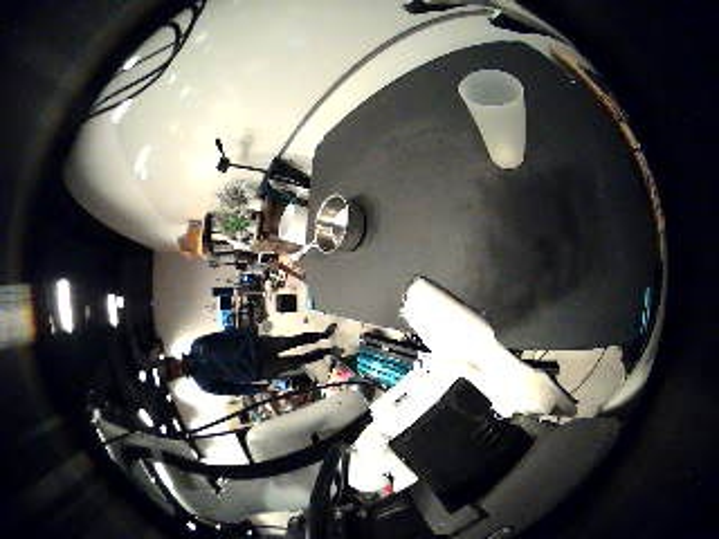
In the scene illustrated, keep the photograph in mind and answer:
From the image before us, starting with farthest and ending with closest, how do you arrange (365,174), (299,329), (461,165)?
(299,329) → (365,174) → (461,165)

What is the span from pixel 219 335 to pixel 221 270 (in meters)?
4.62

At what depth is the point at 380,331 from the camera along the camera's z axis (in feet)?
4.45

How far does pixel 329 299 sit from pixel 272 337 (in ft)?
3.53

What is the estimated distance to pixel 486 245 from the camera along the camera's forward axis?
269mm

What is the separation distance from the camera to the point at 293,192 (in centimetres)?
143.2

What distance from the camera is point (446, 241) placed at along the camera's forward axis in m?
0.33

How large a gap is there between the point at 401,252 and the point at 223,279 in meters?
5.82

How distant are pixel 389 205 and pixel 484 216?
24.2 centimetres

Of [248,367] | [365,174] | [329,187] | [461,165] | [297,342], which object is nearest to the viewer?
[461,165]

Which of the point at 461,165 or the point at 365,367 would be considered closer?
the point at 461,165

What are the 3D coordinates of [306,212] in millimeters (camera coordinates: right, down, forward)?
(-391, -399, 1216)

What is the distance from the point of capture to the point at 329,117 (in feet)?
2.28

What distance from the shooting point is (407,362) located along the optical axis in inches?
18.10

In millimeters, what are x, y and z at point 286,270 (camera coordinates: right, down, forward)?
(-979, 63, 2210)

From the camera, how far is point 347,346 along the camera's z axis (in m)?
1.68

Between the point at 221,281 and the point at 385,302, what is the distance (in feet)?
18.91

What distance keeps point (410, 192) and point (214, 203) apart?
2021 millimetres

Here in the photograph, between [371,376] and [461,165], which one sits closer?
[461,165]

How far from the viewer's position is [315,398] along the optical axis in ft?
6.26

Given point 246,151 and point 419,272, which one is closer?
point 419,272

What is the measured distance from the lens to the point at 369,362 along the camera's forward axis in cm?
56.3

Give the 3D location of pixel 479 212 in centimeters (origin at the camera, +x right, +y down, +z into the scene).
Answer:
(23.0, -10.3, 28.0)
